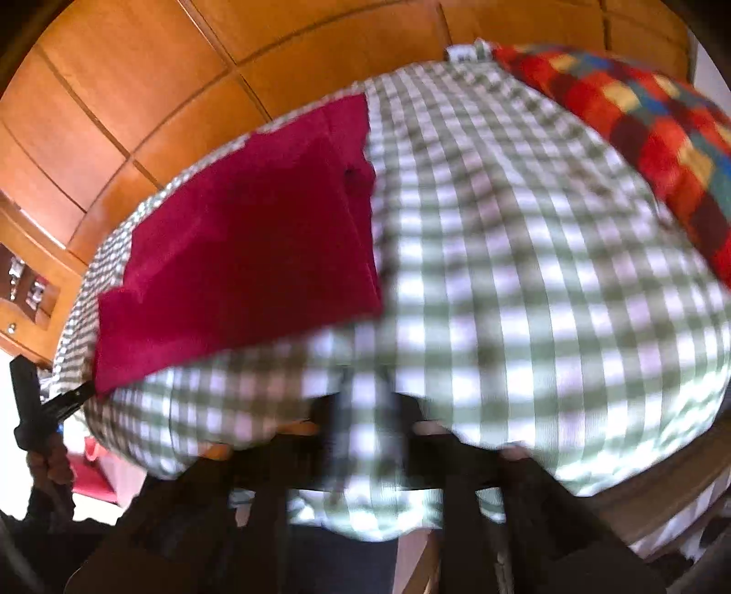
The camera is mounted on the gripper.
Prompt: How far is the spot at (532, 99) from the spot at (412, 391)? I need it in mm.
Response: 319

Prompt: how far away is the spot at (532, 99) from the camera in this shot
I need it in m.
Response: 0.203

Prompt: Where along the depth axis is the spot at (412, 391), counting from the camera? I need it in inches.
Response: 5.5

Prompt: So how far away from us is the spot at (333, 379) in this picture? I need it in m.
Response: 0.157

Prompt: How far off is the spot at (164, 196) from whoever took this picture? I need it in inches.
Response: 19.0

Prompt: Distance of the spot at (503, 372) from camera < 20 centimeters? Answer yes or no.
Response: Yes.

